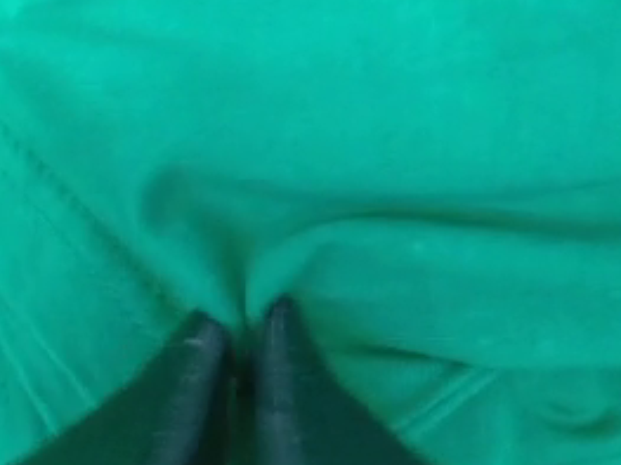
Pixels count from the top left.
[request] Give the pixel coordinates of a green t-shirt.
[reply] (463, 105)
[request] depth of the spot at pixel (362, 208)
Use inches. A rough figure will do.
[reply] 6
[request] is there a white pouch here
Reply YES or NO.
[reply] NO.
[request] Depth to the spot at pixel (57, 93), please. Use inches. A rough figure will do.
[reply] 6
